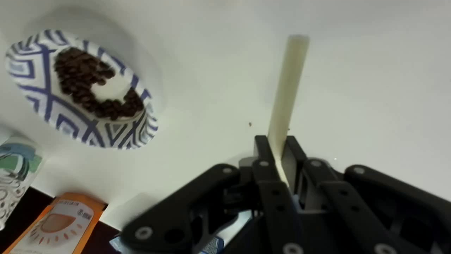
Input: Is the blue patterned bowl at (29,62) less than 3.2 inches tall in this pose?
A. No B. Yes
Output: B. Yes
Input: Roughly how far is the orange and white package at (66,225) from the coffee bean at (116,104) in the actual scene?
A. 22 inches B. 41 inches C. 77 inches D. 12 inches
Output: D. 12 inches
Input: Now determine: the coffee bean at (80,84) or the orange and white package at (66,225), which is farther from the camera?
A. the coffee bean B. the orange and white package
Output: B. the orange and white package
